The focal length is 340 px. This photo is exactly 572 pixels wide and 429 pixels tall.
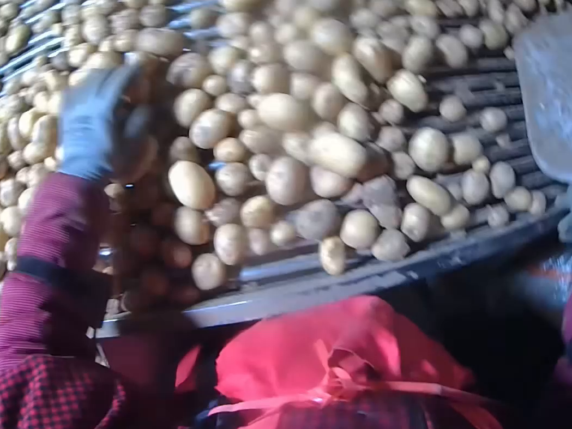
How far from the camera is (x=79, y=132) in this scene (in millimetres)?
320

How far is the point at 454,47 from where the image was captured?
432 millimetres

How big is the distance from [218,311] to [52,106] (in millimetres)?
372

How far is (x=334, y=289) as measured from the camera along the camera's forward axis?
1.283 feet

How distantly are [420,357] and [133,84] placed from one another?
17.08 inches

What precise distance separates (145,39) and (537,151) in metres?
0.60

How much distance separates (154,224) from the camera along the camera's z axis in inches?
16.57

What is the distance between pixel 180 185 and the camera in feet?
1.27

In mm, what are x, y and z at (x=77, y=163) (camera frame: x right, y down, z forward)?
(-238, -53, 325)

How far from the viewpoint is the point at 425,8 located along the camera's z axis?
1.431 ft

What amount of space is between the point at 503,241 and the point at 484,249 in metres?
0.04

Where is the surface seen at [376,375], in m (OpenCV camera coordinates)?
(0.060, 0.112, 0.207)

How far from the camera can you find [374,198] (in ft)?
1.35

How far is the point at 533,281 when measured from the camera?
0.90 m

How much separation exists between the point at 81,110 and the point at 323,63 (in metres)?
0.31

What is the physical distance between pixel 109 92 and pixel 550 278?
1261 millimetres

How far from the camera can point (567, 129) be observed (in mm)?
346

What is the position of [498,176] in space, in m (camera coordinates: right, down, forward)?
(0.319, -0.053, 0.430)
